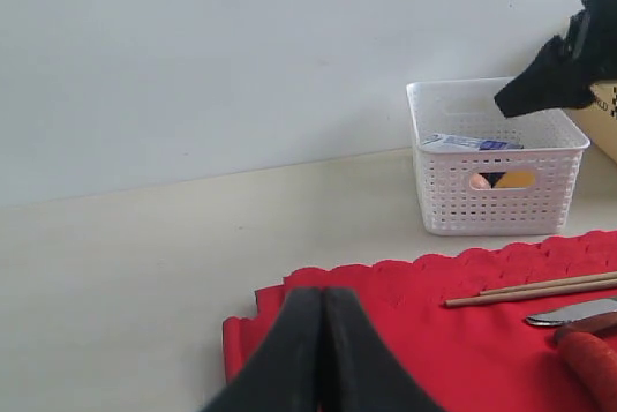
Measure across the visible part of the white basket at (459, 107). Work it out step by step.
Physical size: about 14.5 cm
Edge pixels: (413, 161), (581, 153)
Apparent size = sqrt((581 - 413)^2 + (161 - 153)^2) = 168 px
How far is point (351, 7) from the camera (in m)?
0.675
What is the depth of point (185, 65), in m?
0.654
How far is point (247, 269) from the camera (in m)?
0.527
